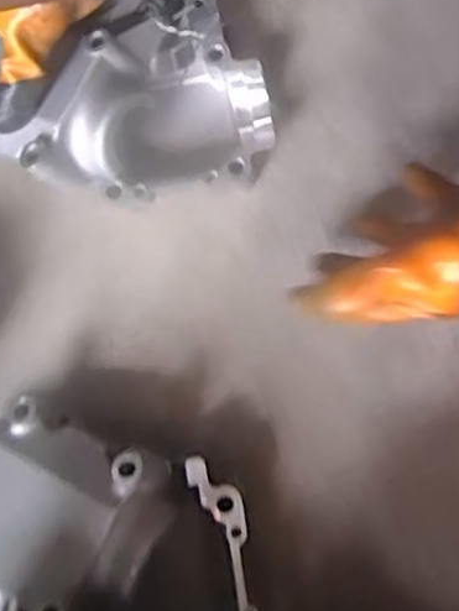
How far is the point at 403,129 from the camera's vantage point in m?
0.510

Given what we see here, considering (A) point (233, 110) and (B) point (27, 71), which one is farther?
(A) point (233, 110)

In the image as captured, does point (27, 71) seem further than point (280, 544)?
No

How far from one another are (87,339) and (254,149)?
17.2 cm

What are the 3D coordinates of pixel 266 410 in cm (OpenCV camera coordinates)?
(2.7, 6.7, 52.2)

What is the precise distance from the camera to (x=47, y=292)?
541 millimetres

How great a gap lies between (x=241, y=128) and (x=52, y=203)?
14.6 cm

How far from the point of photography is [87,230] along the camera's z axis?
54.1 centimetres

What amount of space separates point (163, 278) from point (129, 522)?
153 mm

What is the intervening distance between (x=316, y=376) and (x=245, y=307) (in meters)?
0.067

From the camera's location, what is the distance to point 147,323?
53.4 centimetres

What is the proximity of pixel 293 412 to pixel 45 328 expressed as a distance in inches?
6.95

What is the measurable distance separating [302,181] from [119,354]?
17.0 cm

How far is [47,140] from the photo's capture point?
0.461m

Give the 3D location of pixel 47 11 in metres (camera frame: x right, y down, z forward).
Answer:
(-0.102, -0.163, 0.411)

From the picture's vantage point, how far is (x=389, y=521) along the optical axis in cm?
50.5

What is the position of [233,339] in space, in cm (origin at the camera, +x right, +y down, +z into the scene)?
(0.4, 2.1, 52.7)

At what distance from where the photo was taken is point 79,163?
46.6cm

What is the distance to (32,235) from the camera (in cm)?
54.4

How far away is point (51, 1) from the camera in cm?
40.7
